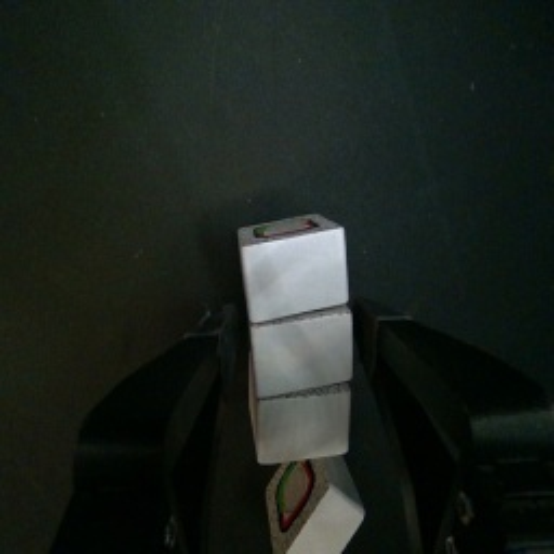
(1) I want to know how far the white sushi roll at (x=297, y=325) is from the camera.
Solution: 11.8 centimetres.
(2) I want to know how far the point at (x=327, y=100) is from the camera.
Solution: 14.3 centimetres.
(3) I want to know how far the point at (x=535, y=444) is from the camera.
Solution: 7.0 centimetres.
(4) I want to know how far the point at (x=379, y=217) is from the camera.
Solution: 15.3 centimetres.
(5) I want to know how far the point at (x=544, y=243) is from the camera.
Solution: 16.5 centimetres.
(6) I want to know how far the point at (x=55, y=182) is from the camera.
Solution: 13.4 centimetres.
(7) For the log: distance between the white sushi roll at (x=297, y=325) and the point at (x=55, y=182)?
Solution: 10.5 centimetres.
